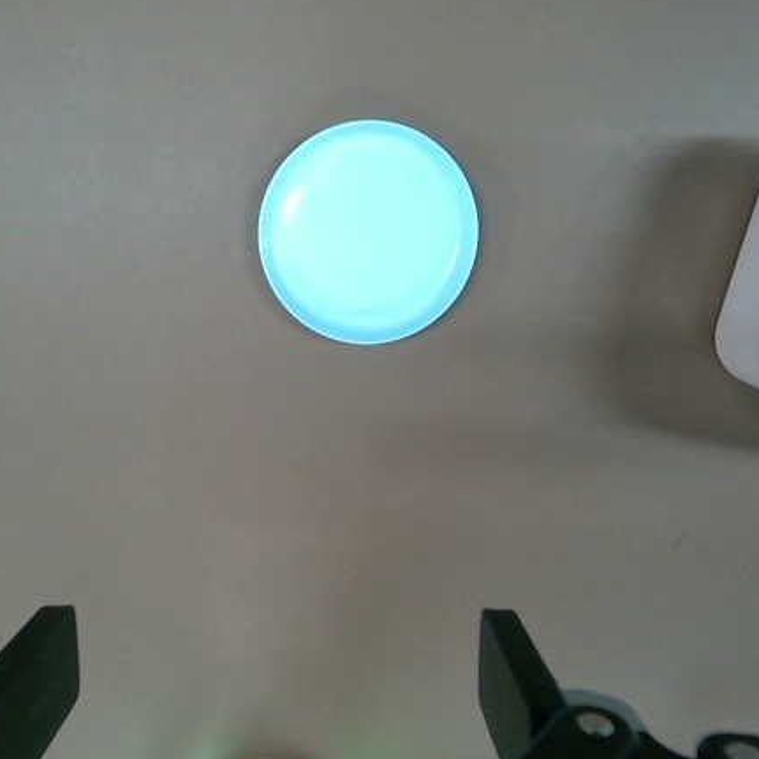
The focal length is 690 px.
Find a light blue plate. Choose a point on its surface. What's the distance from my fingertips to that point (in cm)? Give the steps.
Where the fingertips would meet: pixel (277, 647), depth ≈ 16.4 cm
Light blue plate: pixel (368, 210), depth ≈ 58.3 cm
Ahead = object depth - fingertip depth = 58.3 - 16.4 = 41.9 cm
Right of the fingertips ≈ 5.1 cm
Down from the fingertips ≈ -21.6 cm
Distance = sqrt(ahead^2 + right^2 + down^2) = sqrt(41.9^2 + 5.1^2 + (-21.6)^2) = 47.4 cm
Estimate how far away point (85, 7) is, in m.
0.56
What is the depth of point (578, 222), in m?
0.59
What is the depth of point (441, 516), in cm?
64.8
